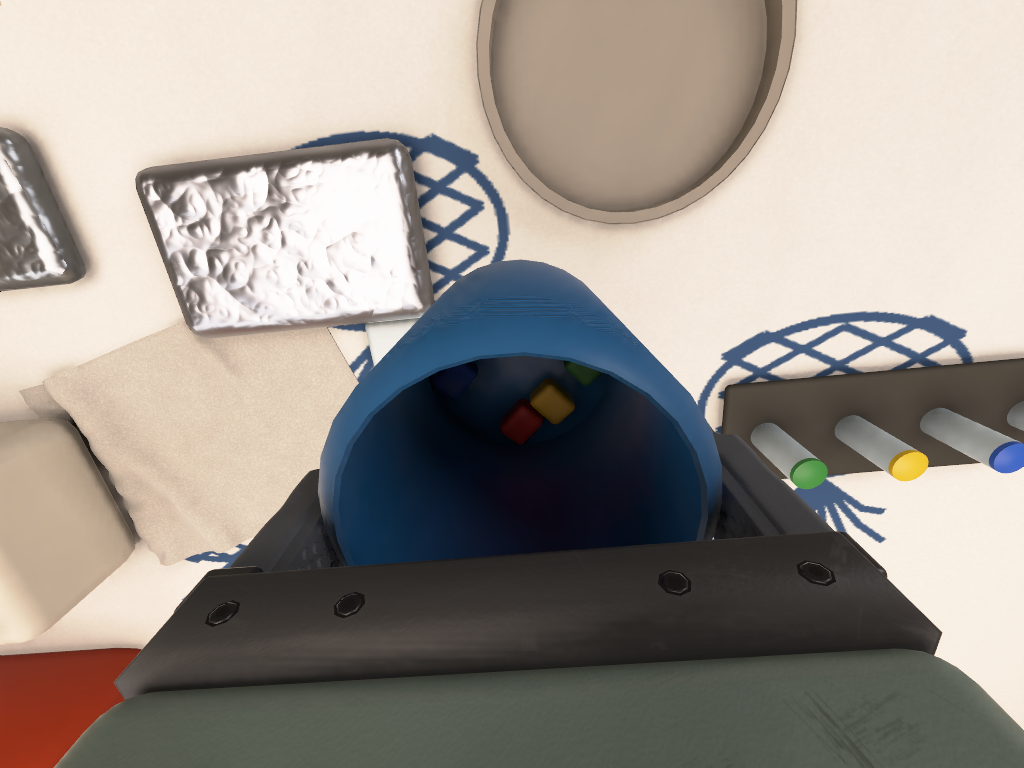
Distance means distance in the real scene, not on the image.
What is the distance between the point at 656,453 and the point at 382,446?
9.7cm

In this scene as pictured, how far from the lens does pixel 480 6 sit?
0.293 metres

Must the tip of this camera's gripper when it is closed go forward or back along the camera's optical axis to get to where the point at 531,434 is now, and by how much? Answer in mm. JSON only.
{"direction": "forward", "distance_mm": 62}

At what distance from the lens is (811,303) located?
38.8 cm

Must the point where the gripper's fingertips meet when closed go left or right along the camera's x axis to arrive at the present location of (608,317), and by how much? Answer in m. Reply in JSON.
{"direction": "right", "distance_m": 0.024}

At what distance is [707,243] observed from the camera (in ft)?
1.216

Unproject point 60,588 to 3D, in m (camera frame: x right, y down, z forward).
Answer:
(-0.423, 0.192, 0.403)

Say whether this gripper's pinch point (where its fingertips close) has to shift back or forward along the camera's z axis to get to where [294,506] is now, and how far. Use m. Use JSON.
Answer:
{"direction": "back", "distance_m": 0.046}

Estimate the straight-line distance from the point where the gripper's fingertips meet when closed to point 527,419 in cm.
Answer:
5.8

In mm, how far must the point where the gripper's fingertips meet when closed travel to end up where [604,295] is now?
259

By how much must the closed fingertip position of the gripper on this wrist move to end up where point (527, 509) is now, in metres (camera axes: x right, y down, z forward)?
(0.004, 0.036, 0.027)

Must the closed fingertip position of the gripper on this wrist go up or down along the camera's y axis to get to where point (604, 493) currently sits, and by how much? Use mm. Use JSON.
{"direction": "down", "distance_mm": 25}

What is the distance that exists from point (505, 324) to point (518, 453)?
5.94 inches

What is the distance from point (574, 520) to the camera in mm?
174

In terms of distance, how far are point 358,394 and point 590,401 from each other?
156mm

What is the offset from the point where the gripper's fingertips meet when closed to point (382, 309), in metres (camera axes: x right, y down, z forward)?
(-0.112, -0.082, 0.199)

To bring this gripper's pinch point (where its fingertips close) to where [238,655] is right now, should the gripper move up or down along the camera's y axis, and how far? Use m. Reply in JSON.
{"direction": "down", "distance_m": 0.019}

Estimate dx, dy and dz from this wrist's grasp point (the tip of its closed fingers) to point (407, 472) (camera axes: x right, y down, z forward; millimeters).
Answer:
(-44, 15, 6)

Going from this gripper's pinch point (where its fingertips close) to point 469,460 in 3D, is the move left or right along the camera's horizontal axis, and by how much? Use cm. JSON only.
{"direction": "left", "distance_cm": 2.5}

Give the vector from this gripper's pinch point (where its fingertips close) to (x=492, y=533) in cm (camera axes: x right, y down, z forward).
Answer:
(-1.1, 4.1, 1.1)
